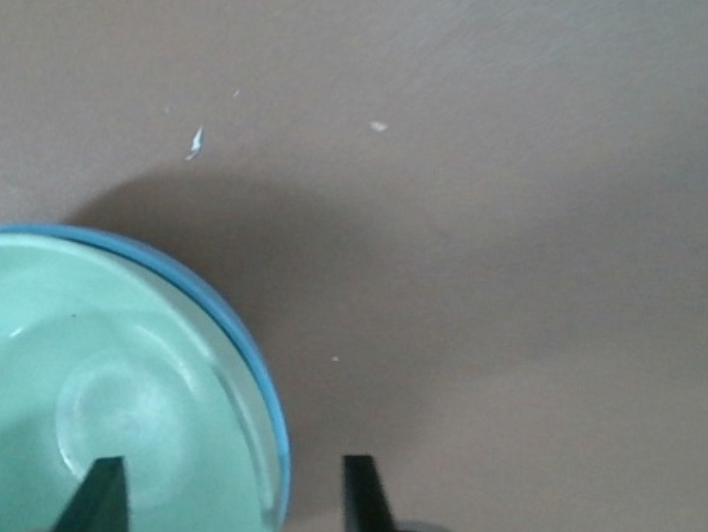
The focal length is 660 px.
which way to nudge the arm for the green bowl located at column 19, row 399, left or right Left for the green bowl located at column 19, row 399.
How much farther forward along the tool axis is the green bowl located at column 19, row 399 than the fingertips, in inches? Something like 1.9in.
